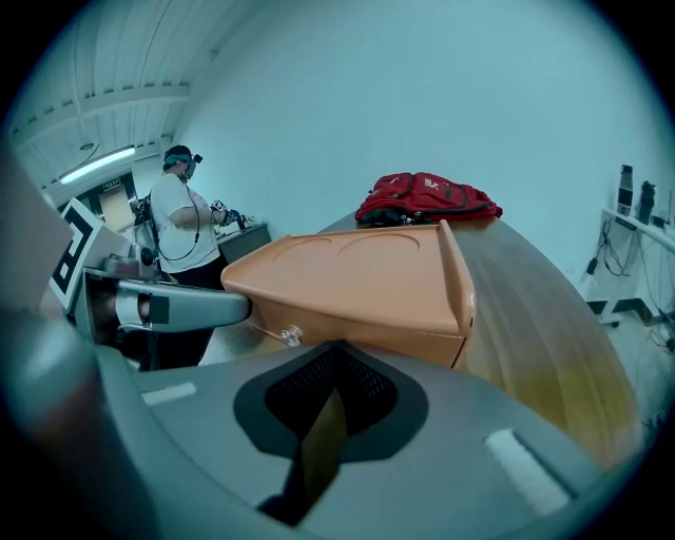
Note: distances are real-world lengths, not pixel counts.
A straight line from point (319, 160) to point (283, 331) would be 100 cm long.
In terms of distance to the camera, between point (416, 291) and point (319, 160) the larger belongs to point (319, 160).
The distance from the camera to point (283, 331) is 14 cm.
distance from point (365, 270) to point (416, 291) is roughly 4 cm
